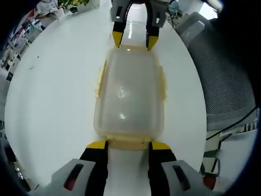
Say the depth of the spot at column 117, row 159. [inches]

Maybe 4.6 inches.

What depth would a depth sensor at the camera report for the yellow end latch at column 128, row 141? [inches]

Maybe 4.4 inches.

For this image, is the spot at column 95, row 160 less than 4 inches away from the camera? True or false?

true

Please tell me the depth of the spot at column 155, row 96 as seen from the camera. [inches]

It's about 5.5 inches away.

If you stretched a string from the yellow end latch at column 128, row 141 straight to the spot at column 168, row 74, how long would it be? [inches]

Looks like 6.0 inches.

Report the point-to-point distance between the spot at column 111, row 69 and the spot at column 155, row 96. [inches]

3.5 inches or so.

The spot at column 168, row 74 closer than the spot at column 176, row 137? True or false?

false

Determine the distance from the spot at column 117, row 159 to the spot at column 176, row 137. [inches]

It's about 4.3 inches.

